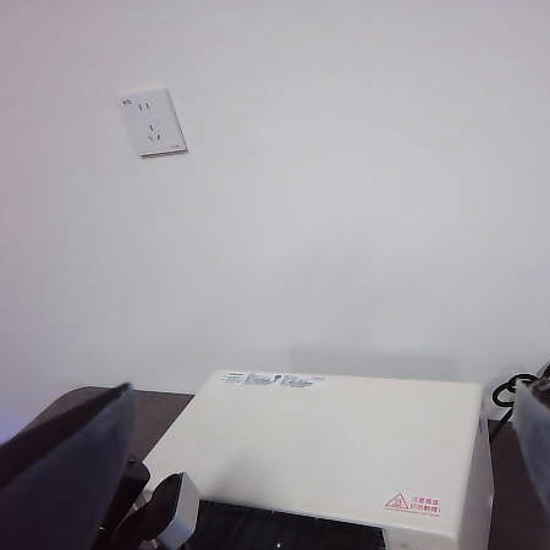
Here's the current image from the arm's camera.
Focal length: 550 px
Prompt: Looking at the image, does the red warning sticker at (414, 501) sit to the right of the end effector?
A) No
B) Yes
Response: B

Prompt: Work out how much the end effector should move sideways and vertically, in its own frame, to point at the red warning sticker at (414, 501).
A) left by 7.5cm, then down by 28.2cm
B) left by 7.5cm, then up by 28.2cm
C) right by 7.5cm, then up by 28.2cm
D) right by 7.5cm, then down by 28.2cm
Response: D

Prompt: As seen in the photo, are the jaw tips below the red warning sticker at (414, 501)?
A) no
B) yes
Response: A

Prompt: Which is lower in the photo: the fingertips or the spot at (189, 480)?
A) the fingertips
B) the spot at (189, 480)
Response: B

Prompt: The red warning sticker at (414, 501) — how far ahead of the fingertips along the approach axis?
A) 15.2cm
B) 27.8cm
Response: B

